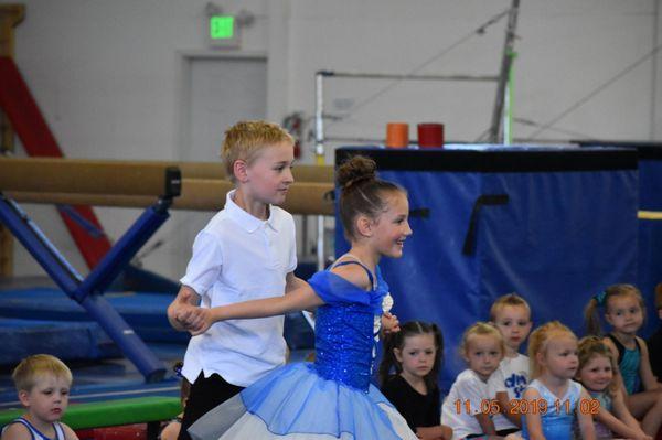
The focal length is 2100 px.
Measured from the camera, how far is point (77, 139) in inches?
805

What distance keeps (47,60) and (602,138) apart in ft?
19.8

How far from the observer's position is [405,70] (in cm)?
1822

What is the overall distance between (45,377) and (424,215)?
9.56ft

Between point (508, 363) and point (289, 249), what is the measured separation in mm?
2705

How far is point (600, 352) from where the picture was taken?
8.08 meters

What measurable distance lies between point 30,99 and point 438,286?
38.3 ft

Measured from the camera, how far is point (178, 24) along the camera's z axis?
1968 cm

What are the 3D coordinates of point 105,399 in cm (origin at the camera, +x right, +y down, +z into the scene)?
(-103, 82, 959)

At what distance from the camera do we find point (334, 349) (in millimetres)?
5594

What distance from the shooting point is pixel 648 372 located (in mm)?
9004

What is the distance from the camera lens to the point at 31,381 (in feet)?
22.4

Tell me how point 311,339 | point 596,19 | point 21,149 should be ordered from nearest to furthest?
point 311,339, point 596,19, point 21,149

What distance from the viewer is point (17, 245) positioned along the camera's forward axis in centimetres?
2056

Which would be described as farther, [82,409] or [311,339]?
[311,339]

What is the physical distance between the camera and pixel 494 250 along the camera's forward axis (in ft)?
30.3

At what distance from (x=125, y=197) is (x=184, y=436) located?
25.0 feet

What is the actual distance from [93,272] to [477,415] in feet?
10.8

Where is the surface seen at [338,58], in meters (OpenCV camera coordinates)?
(0.06, -1.42, 18.59)

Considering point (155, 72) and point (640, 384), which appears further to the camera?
point (155, 72)

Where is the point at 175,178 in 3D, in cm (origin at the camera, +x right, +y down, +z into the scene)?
(-73, -20, 989)

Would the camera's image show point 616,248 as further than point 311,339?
No

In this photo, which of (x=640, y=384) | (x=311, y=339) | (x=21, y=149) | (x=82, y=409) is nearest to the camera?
(x=82, y=409)
